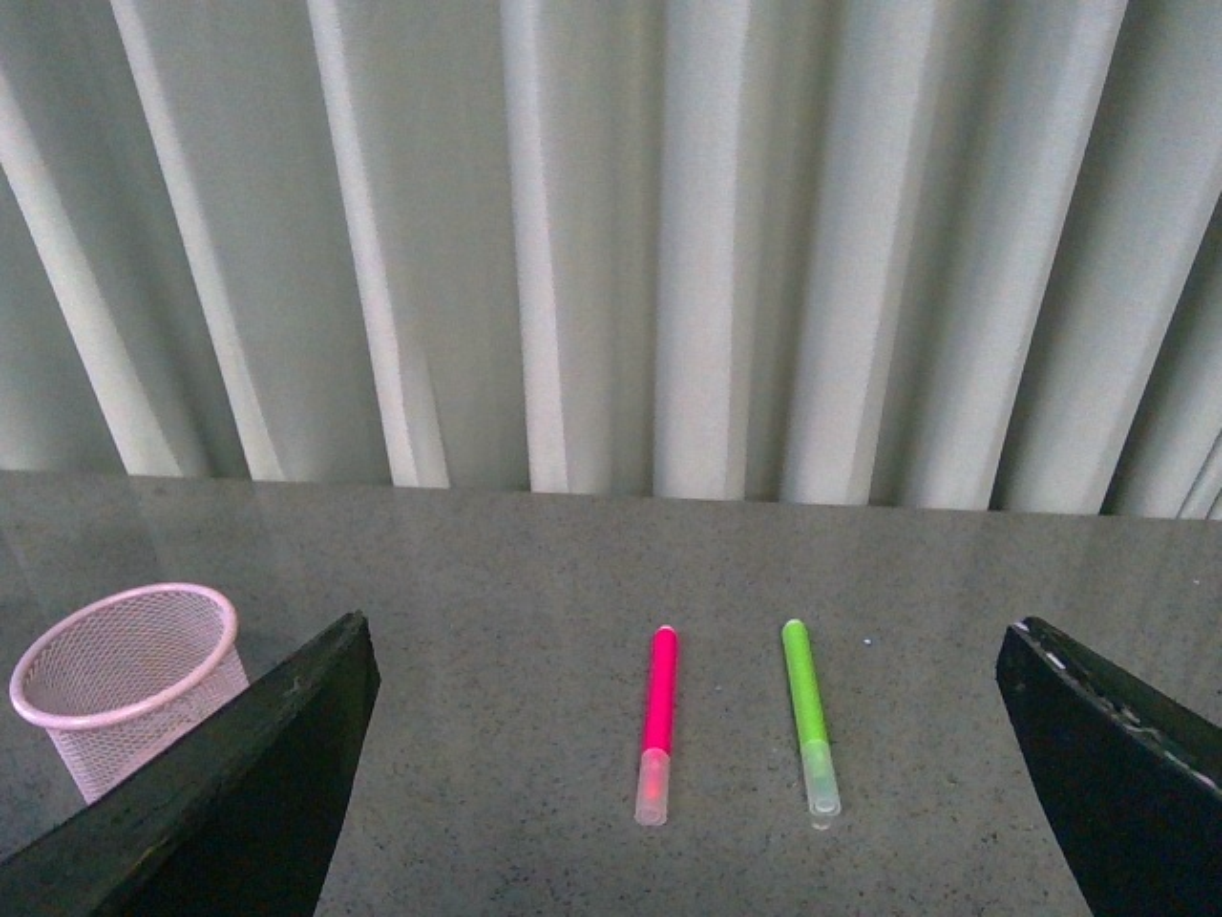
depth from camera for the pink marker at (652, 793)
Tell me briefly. 38.1 cm, roughly.
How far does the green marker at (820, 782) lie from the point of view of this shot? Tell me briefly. 38.6 cm or so.
